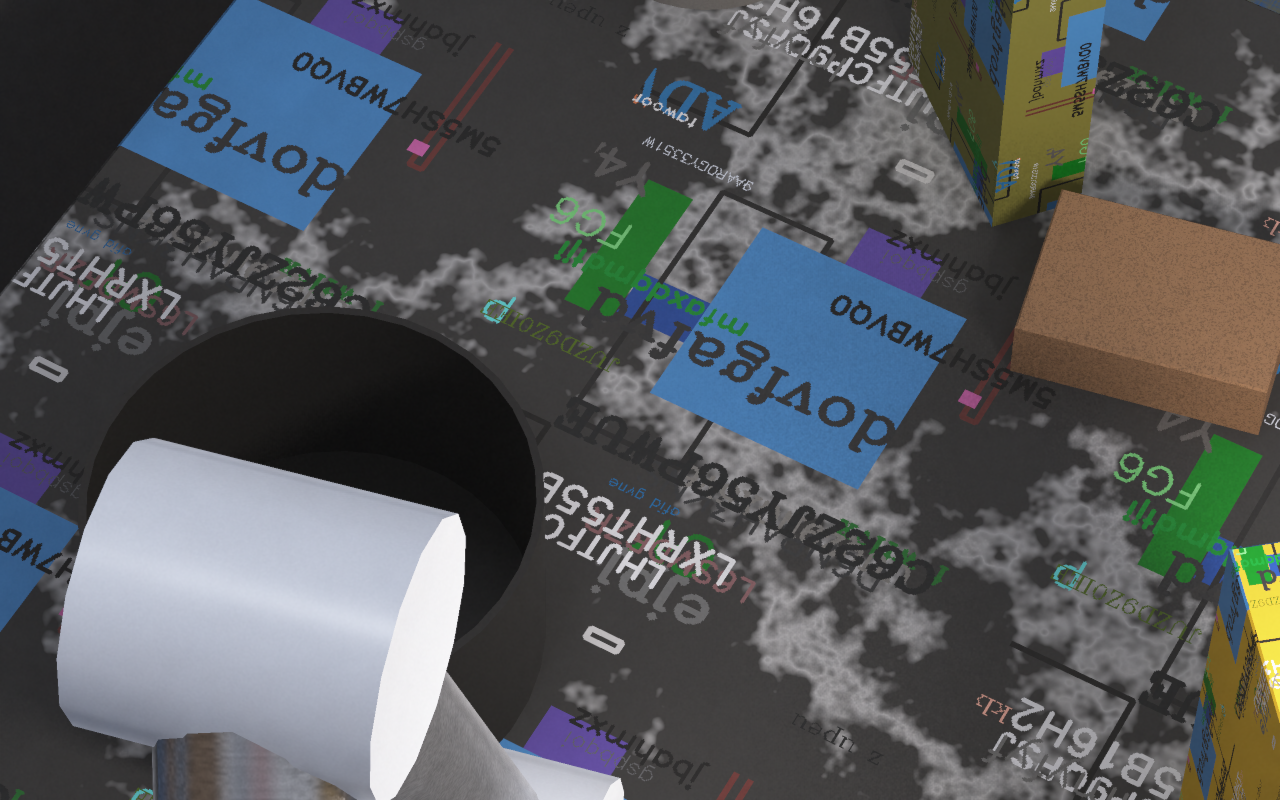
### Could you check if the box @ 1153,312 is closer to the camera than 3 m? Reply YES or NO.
YES

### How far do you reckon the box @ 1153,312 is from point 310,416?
0.33 m

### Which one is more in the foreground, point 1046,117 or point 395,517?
Point 395,517

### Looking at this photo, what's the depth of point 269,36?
1.76 m

